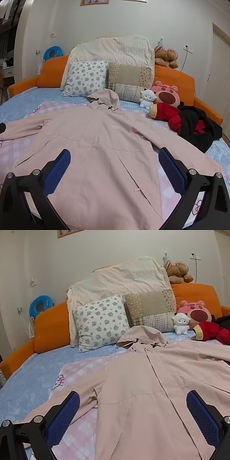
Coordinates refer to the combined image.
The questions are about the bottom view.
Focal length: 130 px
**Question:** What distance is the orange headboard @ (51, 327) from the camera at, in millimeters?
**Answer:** ~1135 millimeters

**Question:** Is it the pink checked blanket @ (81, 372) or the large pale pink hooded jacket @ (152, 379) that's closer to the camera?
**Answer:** The large pale pink hooded jacket

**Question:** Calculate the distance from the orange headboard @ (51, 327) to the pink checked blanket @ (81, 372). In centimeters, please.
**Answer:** ~67.8 centimeters

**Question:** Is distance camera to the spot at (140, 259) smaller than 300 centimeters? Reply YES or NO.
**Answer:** YES

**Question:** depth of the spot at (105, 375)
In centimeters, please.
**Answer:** ~55.1 centimeters

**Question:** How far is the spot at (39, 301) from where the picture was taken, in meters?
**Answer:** ~1.327 meters

